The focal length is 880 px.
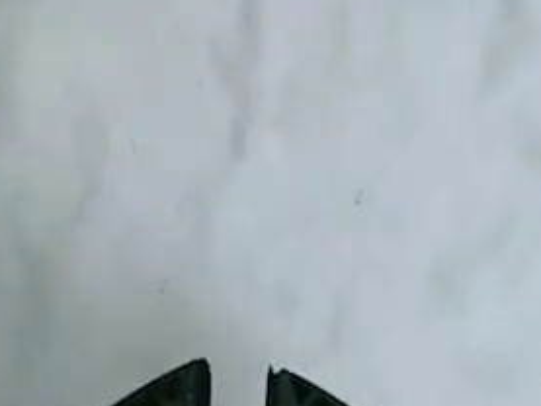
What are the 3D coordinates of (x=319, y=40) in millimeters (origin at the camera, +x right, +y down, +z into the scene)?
(10, -33, 183)

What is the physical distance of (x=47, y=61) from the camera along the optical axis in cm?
17.8

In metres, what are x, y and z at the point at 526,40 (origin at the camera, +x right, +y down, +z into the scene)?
(0.052, -0.033, 0.185)

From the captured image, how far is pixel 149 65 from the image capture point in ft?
0.59

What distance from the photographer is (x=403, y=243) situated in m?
0.17

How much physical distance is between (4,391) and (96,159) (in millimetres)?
48

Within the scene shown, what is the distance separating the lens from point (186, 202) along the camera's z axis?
0.568ft

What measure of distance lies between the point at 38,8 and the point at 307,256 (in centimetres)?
7.3

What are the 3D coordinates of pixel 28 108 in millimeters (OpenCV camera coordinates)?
(-47, -18, 176)

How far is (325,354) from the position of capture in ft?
0.55

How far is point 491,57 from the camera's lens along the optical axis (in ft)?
0.60

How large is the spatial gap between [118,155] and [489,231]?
7.5 cm

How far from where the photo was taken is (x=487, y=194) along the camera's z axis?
0.580 feet

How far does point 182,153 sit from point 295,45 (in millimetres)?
32

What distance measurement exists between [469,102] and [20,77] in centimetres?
9.0

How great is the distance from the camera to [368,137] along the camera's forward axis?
17.8 cm

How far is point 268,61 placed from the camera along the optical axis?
181 mm

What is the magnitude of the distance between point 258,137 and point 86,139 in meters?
0.03
